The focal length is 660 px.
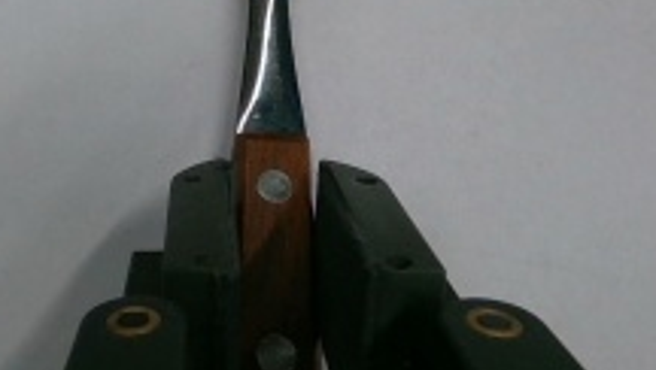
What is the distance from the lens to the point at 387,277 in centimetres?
7.2

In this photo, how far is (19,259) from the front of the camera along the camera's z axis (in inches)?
4.09

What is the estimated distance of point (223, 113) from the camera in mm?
120

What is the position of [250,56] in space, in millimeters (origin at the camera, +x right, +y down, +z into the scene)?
(-15, -24, 121)

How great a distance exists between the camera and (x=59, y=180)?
0.111 metres

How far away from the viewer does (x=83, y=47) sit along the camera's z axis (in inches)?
4.77

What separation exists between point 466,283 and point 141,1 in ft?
0.267

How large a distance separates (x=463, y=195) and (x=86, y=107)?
0.071 meters

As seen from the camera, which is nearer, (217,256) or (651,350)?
(217,256)

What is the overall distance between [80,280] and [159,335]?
0.049 meters

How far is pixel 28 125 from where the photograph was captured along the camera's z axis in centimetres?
11.3

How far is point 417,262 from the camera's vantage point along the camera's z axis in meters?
0.074

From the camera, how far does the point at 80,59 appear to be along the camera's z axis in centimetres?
12.0

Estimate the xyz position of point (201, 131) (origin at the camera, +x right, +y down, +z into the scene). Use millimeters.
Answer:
(-23, -10, 119)

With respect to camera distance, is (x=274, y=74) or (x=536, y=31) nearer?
(x=274, y=74)

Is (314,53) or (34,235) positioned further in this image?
(314,53)
